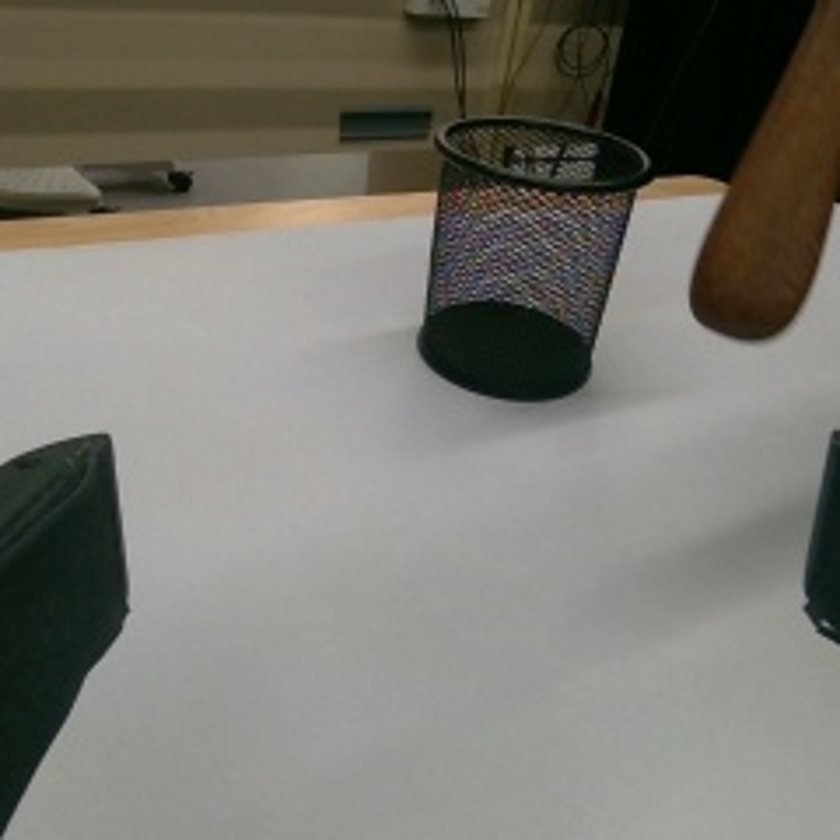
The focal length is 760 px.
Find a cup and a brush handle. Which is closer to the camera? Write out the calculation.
Cup: at (533, 257), depth ~ 29.7 cm
Brush handle: at (782, 166), depth ~ 20.4 cm
Compare the depths: 20.4 < 29.7
Closer: brush handle
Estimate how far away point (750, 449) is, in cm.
31.9
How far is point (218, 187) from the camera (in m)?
2.203
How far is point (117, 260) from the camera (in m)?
0.410
